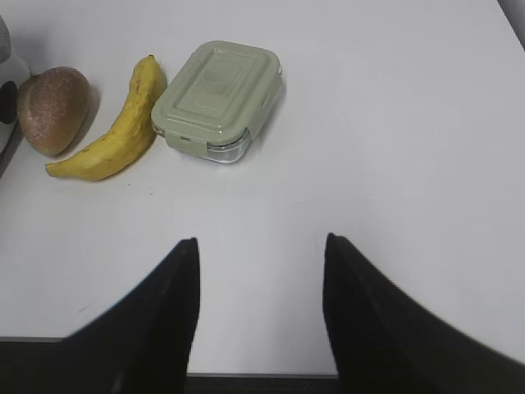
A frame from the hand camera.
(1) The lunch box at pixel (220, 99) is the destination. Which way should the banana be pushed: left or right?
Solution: right
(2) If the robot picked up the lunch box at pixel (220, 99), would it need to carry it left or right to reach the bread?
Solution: left
